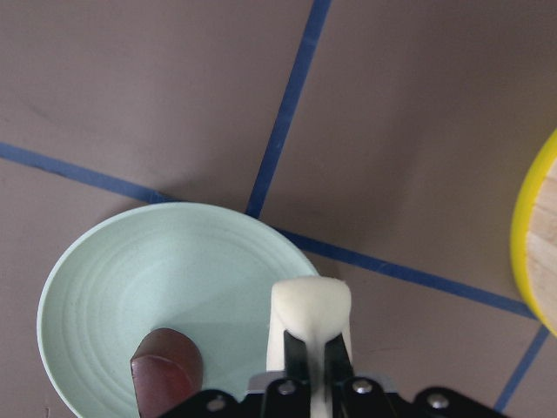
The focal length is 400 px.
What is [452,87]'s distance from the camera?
0.821 feet

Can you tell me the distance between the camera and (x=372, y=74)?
0.25 metres

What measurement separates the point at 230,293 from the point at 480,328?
189mm

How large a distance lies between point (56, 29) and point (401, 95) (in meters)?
0.21

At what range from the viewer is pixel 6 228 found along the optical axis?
10.54 inches

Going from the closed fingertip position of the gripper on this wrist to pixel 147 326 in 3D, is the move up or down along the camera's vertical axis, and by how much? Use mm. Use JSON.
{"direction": "down", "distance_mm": 27}

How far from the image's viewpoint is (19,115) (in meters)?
0.25

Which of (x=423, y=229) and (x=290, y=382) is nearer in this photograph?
(x=290, y=382)

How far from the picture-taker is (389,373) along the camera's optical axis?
0.31 meters

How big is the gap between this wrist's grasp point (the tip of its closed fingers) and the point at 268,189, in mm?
129

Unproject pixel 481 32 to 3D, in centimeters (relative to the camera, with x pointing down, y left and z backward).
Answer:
(-10.6, -12.0, -24.1)

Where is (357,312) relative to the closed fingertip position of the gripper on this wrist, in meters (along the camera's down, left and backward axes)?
(0.017, -0.043, -0.133)

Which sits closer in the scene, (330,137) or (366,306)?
(330,137)

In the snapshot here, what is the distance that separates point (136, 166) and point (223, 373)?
0.16 m

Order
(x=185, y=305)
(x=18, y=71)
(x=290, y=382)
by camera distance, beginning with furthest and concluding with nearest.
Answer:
(x=185, y=305) → (x=18, y=71) → (x=290, y=382)

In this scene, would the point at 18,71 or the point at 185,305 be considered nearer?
the point at 18,71

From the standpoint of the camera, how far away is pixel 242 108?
250 mm

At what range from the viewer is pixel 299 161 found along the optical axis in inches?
10.27

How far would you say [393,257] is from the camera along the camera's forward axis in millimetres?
282

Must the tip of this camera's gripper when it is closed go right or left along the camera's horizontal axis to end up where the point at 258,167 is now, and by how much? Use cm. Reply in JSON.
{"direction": "left", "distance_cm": 2.7}

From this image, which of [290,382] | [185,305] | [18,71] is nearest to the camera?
[290,382]

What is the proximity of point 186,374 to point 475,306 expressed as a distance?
0.689 ft

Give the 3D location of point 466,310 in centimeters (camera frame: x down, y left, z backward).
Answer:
(7.5, -13.6, -29.6)

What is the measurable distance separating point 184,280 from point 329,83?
0.535 feet

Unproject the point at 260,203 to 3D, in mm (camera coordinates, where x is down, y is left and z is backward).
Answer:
(-3, 14, -268)

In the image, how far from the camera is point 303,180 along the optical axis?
26.4 centimetres

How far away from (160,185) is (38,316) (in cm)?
11.4
